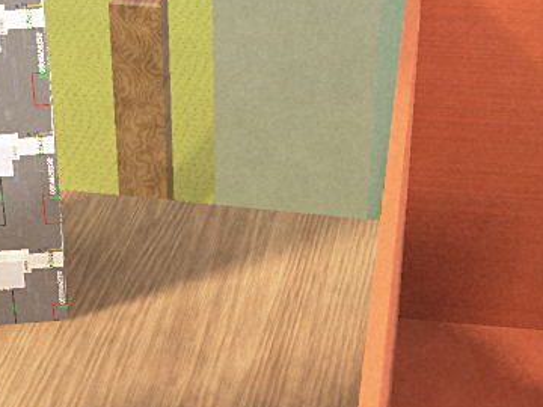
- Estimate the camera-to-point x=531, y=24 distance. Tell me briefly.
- In camera coordinates, point x=531, y=24 has a depth of 53.9 cm.
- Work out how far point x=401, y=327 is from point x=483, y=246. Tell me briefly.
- As the crow flies, point x=401, y=327 to point x=483, y=246 is 5.0 cm.
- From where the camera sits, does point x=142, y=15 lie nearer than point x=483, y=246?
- No.
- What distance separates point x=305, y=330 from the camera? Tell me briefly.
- Point x=305, y=330 sits 61.2 cm from the camera.
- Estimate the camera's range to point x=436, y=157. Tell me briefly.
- In camera coordinates, point x=436, y=157 has a depth of 57.3 cm.
